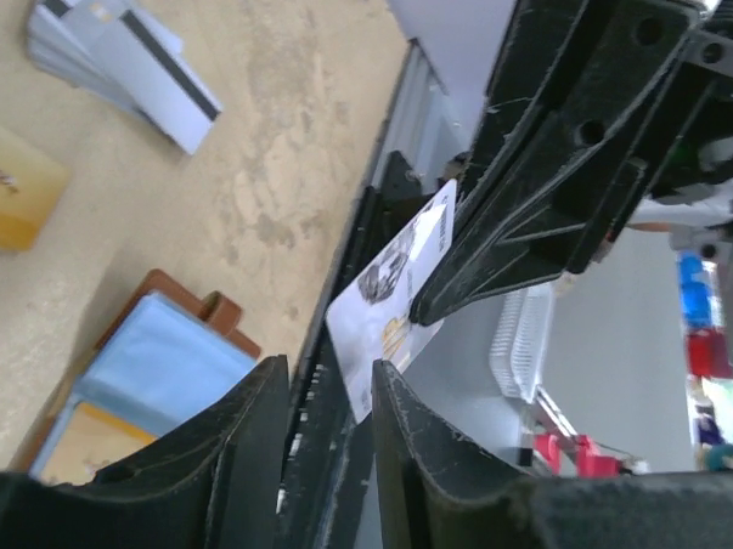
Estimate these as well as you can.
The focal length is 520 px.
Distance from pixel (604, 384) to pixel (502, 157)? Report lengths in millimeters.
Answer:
2576 millimeters
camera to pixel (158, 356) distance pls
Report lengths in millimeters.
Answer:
304 millimeters
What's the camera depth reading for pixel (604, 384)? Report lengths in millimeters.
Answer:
2453 millimeters
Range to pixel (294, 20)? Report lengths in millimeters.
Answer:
503 millimeters
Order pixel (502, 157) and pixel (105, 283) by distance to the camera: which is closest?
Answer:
pixel (502, 157)
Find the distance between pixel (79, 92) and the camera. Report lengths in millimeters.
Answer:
311 millimeters
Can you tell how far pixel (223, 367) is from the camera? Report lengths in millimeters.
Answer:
334 millimeters
